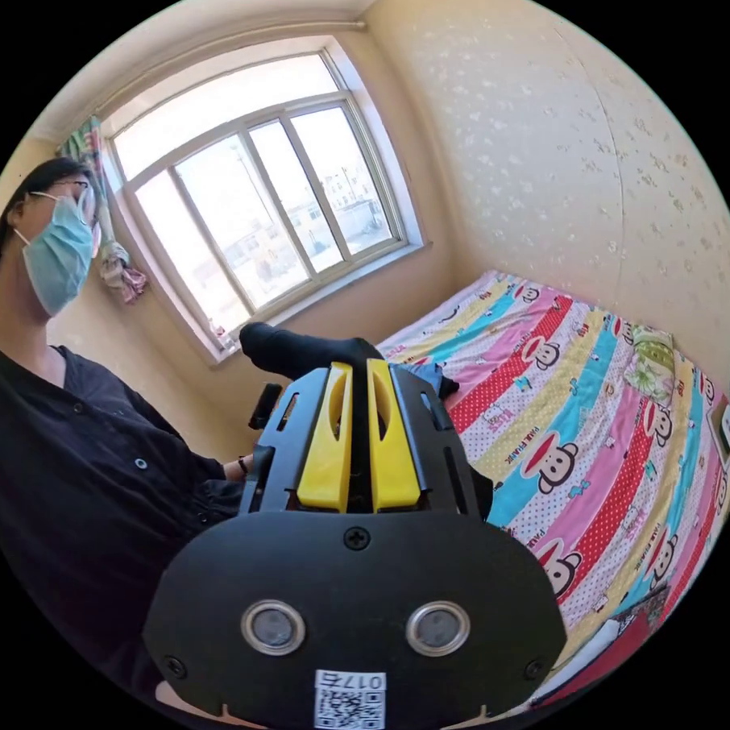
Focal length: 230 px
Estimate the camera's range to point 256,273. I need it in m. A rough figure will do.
about 1.31 m

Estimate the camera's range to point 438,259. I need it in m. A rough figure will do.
about 1.67 m

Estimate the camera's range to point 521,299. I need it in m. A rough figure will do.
about 1.12 m

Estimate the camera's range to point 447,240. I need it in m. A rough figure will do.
about 1.62 m

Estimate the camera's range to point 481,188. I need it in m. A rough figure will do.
about 1.10 m

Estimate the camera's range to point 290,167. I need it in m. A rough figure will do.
about 1.08 m

